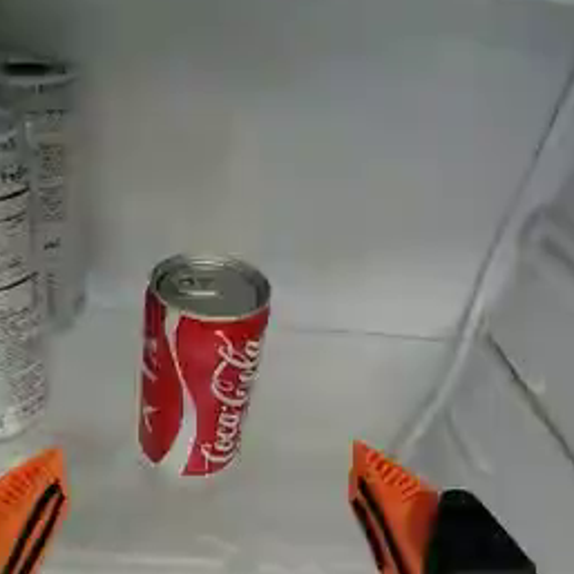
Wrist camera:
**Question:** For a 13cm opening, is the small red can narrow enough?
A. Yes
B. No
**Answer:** A. Yes

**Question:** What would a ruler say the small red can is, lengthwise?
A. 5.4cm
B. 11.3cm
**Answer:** B. 11.3cm

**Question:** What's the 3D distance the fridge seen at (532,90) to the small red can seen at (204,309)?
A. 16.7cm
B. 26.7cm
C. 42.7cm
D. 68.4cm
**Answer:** B. 26.7cm

